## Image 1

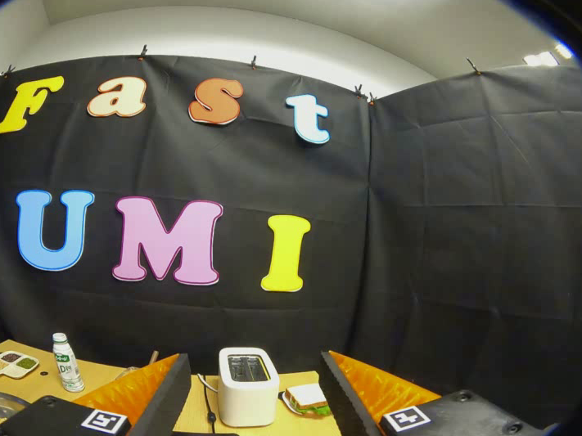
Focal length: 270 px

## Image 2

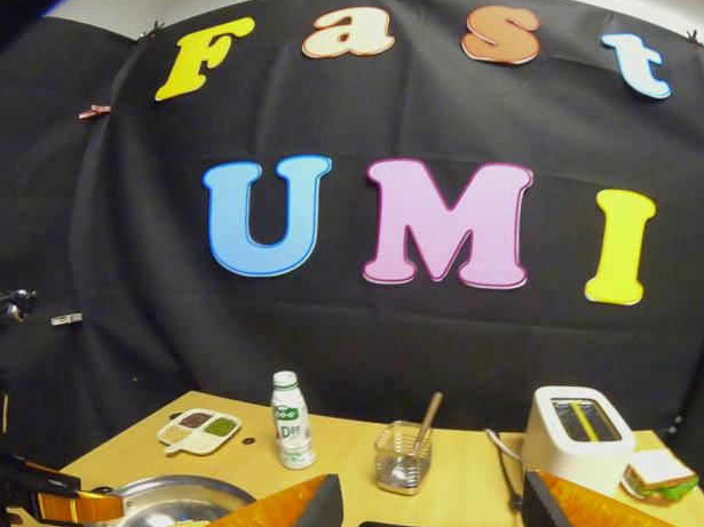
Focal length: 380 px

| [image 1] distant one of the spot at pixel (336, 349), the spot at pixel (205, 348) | the spot at pixel (336, 349) |
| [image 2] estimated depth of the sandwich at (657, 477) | 31 centimetres |
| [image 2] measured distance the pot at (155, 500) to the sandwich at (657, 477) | 78 centimetres |
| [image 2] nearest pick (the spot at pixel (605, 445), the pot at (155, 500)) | the spot at pixel (605, 445) |
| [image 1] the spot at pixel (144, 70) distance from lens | 83 centimetres |
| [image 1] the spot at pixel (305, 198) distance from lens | 106 centimetres |
